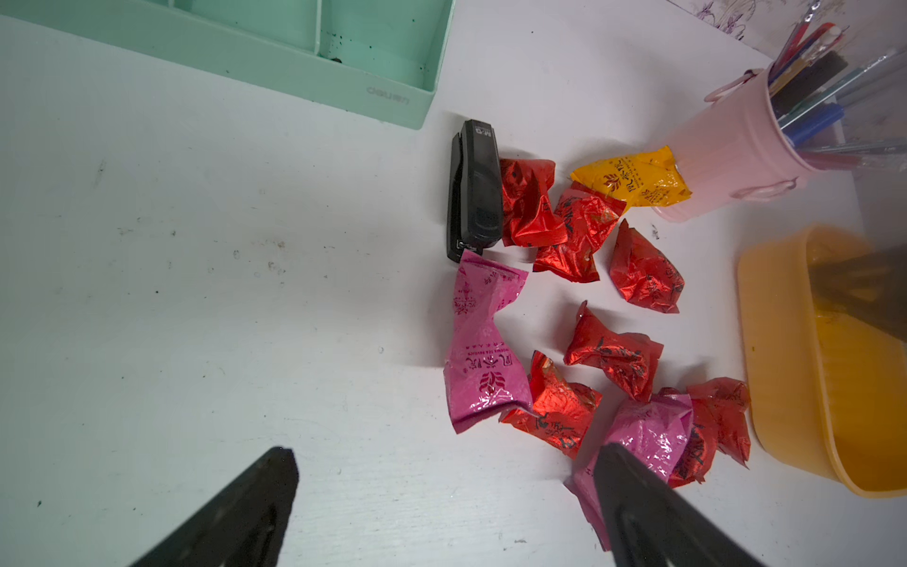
Query: Suppose the robot is aiming for the black stapler @ (474, 201) but is positioned above the pink pen cup @ (738, 162) by mistake. To fix this, should it move left or right?
Result: Left.
Query: Swinging the camera to the right, is the pink pen cup @ (738, 162) lost from view later or earlier than the middle of the current shot?
Result: Later.
